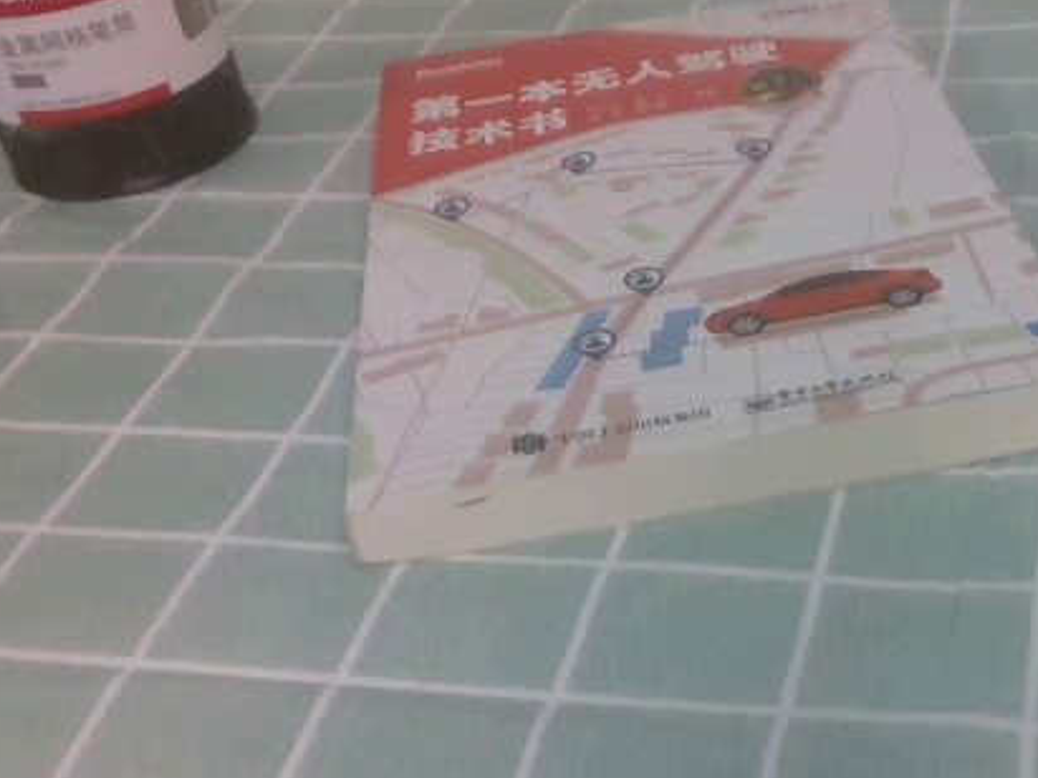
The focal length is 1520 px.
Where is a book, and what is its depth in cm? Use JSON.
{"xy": [703, 261], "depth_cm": 39.8}
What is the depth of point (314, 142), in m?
0.513
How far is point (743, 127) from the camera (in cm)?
45.3
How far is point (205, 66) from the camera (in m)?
0.497
